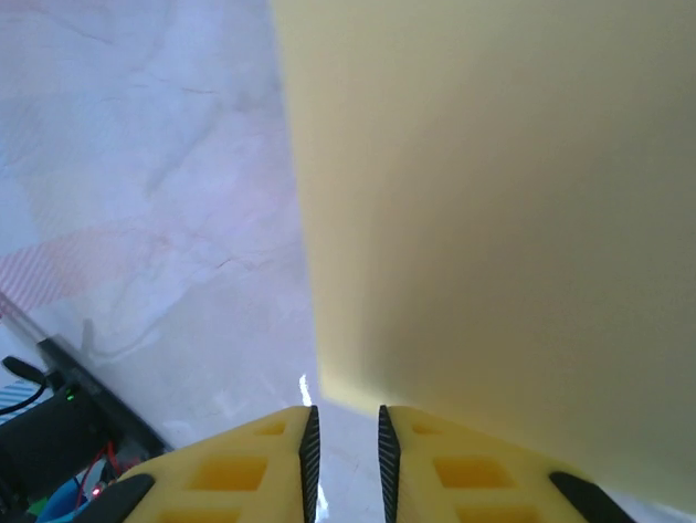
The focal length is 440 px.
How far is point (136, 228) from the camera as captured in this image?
17.5 centimetres

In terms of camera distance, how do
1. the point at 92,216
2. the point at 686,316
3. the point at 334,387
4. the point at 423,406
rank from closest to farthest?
the point at 686,316 < the point at 423,406 < the point at 334,387 < the point at 92,216

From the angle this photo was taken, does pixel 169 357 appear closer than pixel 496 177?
No

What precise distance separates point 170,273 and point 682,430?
162 mm

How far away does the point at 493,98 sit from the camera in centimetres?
7.0

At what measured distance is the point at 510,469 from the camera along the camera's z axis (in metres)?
0.064

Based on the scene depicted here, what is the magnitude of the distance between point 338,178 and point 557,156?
0.046 metres

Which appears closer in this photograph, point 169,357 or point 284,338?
point 284,338

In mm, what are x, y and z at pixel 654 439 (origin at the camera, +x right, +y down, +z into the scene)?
(53, 31, 75)

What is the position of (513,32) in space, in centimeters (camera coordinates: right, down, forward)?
(2.5, -3.4, 6.4)

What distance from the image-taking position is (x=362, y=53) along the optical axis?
0.081 meters

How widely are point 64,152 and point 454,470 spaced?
0.684 feet

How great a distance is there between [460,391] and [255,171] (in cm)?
7.5

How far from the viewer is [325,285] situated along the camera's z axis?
0.374 feet

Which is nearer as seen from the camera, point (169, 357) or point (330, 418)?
point (330, 418)

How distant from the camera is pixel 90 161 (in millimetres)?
180

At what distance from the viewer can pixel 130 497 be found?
0.187ft

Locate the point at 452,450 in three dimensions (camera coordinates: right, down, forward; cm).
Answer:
(1.7, 3.0, 6.9)

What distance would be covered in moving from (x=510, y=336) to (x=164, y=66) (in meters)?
0.115

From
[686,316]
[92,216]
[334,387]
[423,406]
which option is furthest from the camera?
[92,216]

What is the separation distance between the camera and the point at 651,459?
76mm

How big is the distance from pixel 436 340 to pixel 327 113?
55 millimetres

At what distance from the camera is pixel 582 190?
6.7 centimetres
